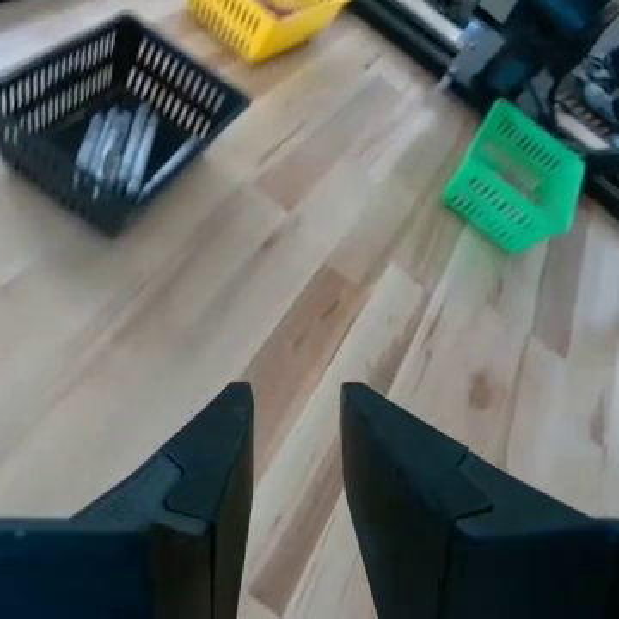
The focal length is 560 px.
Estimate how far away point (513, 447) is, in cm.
39.8
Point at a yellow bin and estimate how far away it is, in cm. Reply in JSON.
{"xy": [257, 28], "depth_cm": 49.0}
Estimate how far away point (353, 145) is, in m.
0.524
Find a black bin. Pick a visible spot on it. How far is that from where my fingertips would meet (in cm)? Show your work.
Where the fingertips would meet: at (302, 412), depth ≈ 11.0 cm
Black bin: at (119, 67), depth ≈ 41.3 cm
Forward = object depth − fingertip depth = 41.3 − 11.0 = 30.3 cm
Right of the fingertips ≈ -10.8 cm
Down from the fingertips ≈ -20.3 cm
Total distance = √(forward² + right² + down²) = √(30.3² + (-10.8)² + (-20.3)²) = 38.0 cm
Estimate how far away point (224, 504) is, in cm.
6.4
